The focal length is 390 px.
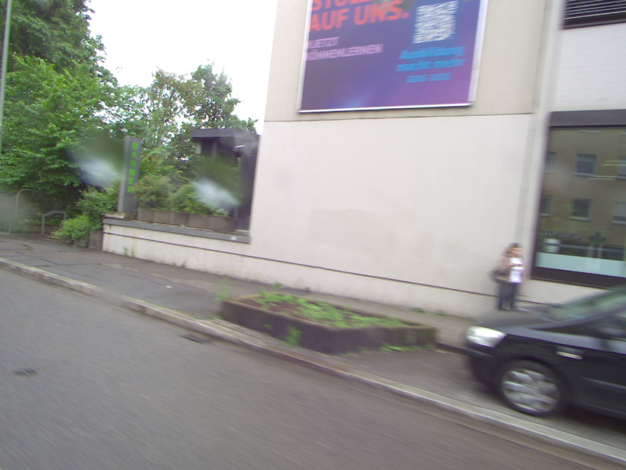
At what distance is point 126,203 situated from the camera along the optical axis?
13.0 m

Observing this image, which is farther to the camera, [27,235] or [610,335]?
[27,235]

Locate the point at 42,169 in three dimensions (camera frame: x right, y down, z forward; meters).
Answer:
(-10.83, -2.54, 15.27)

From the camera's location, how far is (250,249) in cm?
1029

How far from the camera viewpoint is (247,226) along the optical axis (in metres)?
11.1

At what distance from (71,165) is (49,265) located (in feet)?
26.4

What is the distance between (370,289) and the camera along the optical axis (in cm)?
880

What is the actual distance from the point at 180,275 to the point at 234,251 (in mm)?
1531

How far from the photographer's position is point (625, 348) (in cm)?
357

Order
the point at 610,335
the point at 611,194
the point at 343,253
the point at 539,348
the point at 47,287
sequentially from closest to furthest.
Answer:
1. the point at 610,335
2. the point at 539,348
3. the point at 47,287
4. the point at 343,253
5. the point at 611,194

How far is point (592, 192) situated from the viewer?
483 inches

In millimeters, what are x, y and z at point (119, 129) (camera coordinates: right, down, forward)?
(-9073, -4741, 18032)

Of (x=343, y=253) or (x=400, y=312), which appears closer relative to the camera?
(x=400, y=312)

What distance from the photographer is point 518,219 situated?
762 centimetres

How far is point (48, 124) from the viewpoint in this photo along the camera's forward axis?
1647cm

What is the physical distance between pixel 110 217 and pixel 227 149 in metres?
4.52

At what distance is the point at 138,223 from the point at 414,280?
8748mm

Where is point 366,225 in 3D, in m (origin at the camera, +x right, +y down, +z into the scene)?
(1.23, -0.20, 8.92)

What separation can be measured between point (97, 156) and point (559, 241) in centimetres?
1757

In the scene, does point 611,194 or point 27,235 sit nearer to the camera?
point 611,194

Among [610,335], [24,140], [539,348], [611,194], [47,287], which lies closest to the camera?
[610,335]

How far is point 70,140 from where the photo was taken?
1602cm

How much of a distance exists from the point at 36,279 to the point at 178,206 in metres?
4.37
